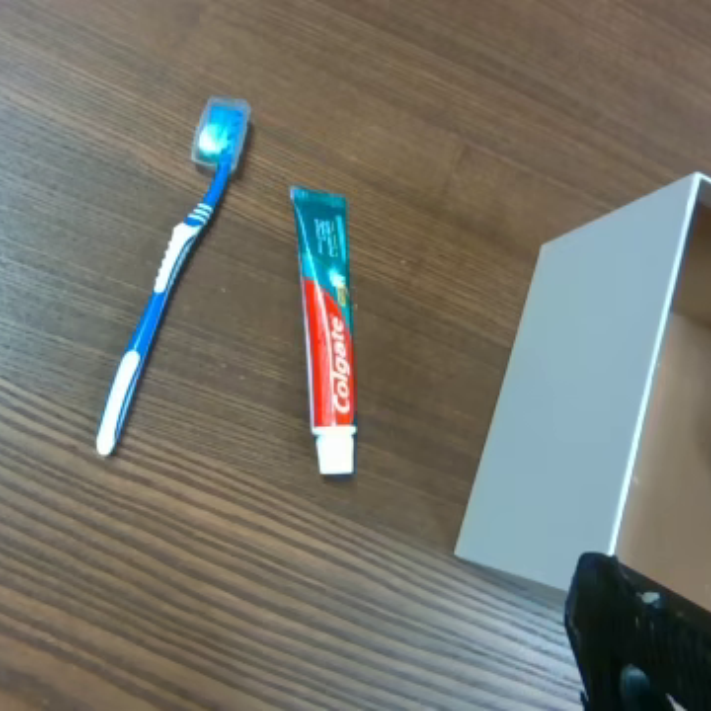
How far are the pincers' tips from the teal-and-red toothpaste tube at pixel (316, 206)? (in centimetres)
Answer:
About 25.8cm.
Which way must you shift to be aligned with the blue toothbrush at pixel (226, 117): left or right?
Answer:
Left.
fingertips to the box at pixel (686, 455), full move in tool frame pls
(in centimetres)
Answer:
Right 24.4cm, down 14.0cm, forward 23.5cm.
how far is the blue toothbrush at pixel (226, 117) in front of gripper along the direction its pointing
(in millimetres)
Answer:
About 269mm.
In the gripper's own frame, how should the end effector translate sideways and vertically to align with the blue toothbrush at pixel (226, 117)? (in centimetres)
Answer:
Left 1.9cm, up 3.9cm.
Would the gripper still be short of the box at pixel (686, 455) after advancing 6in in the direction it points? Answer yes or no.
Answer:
Yes.
